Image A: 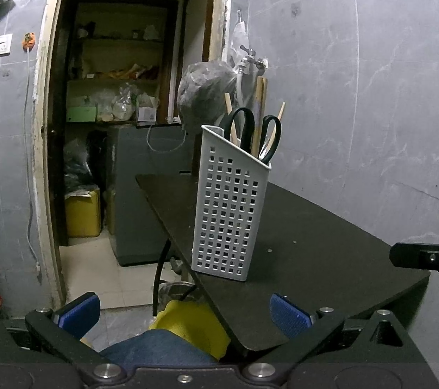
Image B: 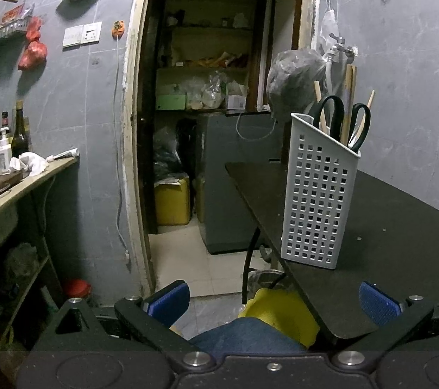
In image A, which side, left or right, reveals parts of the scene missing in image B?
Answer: right
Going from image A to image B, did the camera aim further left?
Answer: yes
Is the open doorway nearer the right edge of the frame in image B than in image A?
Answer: yes
